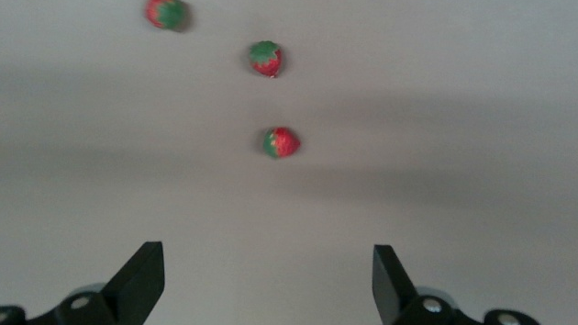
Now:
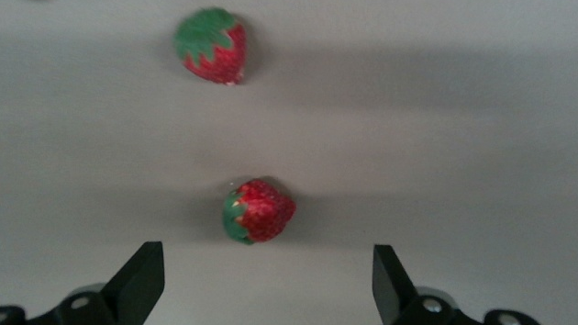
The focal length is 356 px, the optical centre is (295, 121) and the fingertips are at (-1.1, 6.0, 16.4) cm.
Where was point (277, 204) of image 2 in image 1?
[291, 140]
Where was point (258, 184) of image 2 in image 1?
[281, 130]
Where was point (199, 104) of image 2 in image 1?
[254, 87]
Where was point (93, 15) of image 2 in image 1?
[207, 41]
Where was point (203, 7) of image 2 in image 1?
[262, 40]
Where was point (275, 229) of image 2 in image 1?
[290, 152]
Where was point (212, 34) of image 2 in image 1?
[268, 52]
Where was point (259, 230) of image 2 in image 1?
[281, 152]
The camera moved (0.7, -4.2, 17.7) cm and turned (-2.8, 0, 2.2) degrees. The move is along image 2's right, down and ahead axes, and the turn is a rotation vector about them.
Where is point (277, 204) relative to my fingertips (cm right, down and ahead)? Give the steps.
Match in image 1: (291, 140)
Lens distortion: small
Corrected for the turn = (291, 140) rotated by (2.8, 0, -2.2) degrees = (291, 123)
Shift in y = 123 − 204 = -81 px
Pixels from centre = 123 − 121 = 2 px
Depth = (focal length × move down − pixels from centre × move ahead) ÷ shift = (356 × (-4.2) − 2 × 17.7) ÷ (-81) = (-1495.2 − 35.4) ÷ (-81) = -1530.6 ÷ (-81) = 18.9 cm
Right of the camera = (x − centre x) × depth ÷ focal length = (277 − 295) × 18.9 ÷ 356 = -1.0 cm
Down from the camera = (y − centre y) × depth ÷ focal length = (204 − 121) × 18.9 ÷ 356 = 4.4 cm
From the fingertips = (right, down, depth) − fingertips = (-1.0, 4.4, 18.9) − (-1.1, 6.0, 16.4) = (0.1, -1.6, 2.5) cm
Between the fingers? no
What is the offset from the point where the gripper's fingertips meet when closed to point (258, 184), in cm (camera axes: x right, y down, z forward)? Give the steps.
Match in image 1: (281, 130)
Lens distortion: small
Corrected for the turn = (281, 130) rotated by (2.8, 0, -2.2) degrees = (281, 113)
Shift in y = 113 − 184 = -71 px
Pixels from centre = 113 − 121 = -8 px
Depth = (focal length × move down − pixels from centre × move ahead) ÷ shift = (356 × (-4.2) − (-8) × 17.7) ÷ (-71) = (-1495.2 − (-141.6)) ÷ (-71) = -1353.6 ÷ (-71) = 19.1 cm
Right of the camera = (x − centre x) × depth ÷ focal length = (258 − 295) × 19.1 ÷ 356 = -2.0 cm
Down from the camera = (y − centre y) × depth ÷ focal length = (184 − 121) × 19.1 ÷ 356 = 3.4 cm
From the fingertips = (right, down, depth) − fingertips = (-2.0, 3.4, 19.1) − (-1.1, 6.0, 16.4) = (-0.9, -2.6, 2.7) cm
Between the fingers? no
